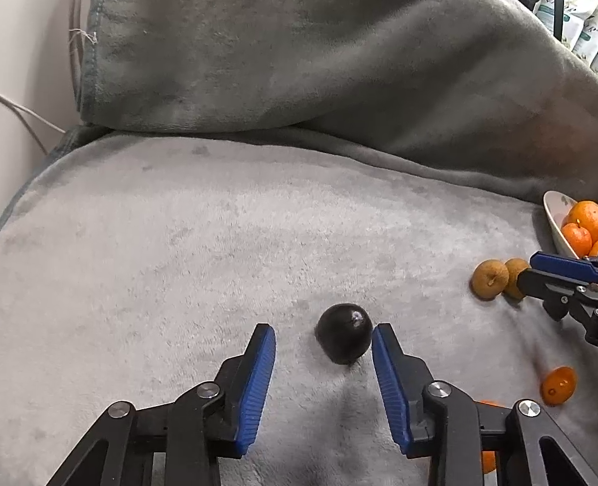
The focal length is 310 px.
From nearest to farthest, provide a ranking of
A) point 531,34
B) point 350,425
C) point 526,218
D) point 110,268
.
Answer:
point 350,425, point 110,268, point 531,34, point 526,218

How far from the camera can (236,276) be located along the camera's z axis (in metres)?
0.16

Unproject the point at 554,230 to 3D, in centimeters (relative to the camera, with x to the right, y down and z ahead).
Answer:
(24.0, -1.4, 21.5)

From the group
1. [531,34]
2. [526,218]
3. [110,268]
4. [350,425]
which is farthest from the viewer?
[526,218]

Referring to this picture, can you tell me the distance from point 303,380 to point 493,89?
0.925ft

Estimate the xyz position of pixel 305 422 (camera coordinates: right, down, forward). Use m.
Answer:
(0.001, 0.076, 0.114)

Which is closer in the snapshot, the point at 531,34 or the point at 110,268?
the point at 110,268

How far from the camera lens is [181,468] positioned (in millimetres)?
49

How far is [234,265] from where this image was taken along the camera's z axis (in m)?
0.16

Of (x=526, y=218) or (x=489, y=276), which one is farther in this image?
(x=526, y=218)

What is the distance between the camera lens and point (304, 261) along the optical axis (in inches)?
6.88

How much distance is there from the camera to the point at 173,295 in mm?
145

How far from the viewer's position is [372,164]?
0.27 meters

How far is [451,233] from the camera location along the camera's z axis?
0.714 ft

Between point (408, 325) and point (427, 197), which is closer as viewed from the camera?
point (408, 325)

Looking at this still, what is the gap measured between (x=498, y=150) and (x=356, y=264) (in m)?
0.22

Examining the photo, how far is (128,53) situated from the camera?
0.17 meters

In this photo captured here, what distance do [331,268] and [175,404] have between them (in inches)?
4.77

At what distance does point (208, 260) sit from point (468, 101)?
10.04 inches

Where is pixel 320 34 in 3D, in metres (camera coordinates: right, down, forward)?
(0.013, -0.154, 0.187)

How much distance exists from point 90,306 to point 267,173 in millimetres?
152

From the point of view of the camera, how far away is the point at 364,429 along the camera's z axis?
115 mm

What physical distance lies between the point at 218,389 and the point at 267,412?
0.163 feet
